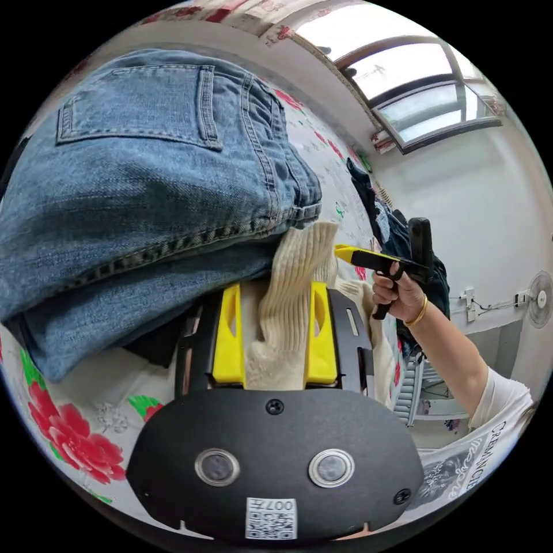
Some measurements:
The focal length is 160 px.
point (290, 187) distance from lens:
14.4 centimetres
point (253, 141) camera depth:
11.4 centimetres
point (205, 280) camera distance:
10.7 centimetres
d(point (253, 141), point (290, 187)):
5.7 centimetres
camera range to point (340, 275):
33.7 centimetres
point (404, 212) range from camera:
133.0 centimetres
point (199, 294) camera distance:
10.3 centimetres
